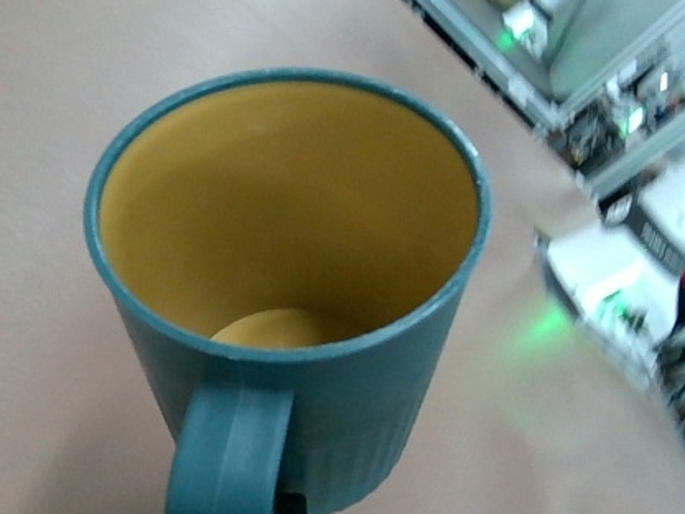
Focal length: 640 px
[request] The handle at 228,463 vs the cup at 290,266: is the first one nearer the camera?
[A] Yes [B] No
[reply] [A]
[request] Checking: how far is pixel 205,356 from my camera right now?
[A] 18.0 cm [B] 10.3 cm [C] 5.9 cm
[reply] [B]
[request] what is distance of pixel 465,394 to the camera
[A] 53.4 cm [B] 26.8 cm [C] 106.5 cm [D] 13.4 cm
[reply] [A]
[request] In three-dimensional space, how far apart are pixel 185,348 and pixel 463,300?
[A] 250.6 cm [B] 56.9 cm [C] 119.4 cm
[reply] [B]
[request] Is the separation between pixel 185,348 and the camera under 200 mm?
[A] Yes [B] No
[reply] [A]
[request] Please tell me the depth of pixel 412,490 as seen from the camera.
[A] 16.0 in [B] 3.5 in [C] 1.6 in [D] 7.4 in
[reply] [A]
